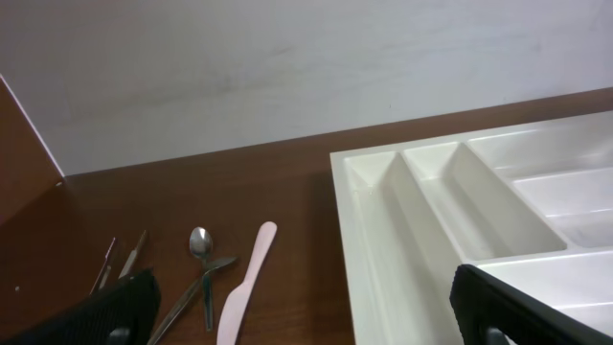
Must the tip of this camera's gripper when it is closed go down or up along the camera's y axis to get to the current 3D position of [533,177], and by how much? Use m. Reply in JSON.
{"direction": "up", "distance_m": 0.029}

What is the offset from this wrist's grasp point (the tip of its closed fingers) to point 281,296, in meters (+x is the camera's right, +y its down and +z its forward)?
(-0.026, 0.087, 0.208)

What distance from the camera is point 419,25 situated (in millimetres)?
538

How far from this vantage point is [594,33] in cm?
54.4

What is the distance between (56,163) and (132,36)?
327mm

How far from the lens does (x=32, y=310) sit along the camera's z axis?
33.8cm

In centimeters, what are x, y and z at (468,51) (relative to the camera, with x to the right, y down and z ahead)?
(29.0, -22.1, 55.8)

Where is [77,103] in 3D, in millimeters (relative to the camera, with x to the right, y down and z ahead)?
(-443, -133, 590)

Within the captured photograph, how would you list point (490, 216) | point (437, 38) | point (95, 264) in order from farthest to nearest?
point (437, 38), point (95, 264), point (490, 216)

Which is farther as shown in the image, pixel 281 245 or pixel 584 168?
pixel 584 168

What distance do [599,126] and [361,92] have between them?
13.61 inches

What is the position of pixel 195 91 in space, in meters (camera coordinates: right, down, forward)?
(-0.210, -0.153, 0.578)

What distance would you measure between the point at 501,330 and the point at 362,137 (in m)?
0.517

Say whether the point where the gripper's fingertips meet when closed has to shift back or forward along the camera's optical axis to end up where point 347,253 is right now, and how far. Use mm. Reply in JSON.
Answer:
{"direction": "forward", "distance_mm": 184}

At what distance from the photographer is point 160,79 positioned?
0.568m

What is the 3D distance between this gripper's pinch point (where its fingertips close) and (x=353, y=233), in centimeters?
21.3

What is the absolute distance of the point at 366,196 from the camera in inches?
16.73

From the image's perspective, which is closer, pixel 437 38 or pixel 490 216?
pixel 490 216

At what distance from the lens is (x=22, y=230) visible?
0.493m

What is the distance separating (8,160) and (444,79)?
812mm

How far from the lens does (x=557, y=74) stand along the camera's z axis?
0.575 meters

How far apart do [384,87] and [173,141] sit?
0.425m

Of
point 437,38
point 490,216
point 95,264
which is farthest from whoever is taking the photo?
point 437,38

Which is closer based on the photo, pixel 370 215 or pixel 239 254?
pixel 239 254

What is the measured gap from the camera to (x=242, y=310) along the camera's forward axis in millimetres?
296

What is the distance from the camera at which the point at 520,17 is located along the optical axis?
0.534 m

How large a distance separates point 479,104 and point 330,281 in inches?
19.27
